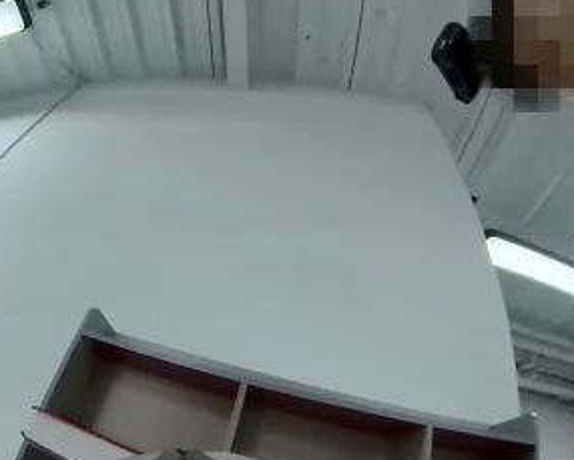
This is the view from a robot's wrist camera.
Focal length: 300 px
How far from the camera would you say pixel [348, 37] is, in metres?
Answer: Somewhere near 1.535 m.
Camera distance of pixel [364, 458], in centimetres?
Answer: Roughly 48.3 cm.
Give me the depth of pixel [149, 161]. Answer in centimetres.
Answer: It's about 107.3 cm away.
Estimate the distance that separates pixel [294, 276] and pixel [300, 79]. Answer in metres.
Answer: Approximately 1.328 m.
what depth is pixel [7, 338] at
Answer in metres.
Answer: It's about 0.510 m away.
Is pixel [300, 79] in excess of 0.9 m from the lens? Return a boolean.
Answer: True
